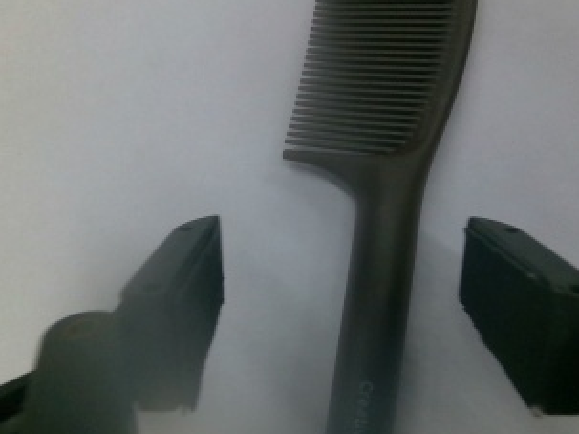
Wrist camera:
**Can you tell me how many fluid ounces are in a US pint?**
There are 16 US fluid ounces in a US pint.

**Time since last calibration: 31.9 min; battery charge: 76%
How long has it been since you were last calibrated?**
31.9 minutes.

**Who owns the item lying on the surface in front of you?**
I can't tell from the photo.

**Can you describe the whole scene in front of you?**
A dark comb with a long handle lies on a plain, pale surface. My two dark gripper fingers are visible at the left and right, on either side of the handle. Nothing else is lying on the surface in view.

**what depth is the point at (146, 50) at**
About 15.7 cm.

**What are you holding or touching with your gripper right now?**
My gripper isn't holding anything; its fingers are open.

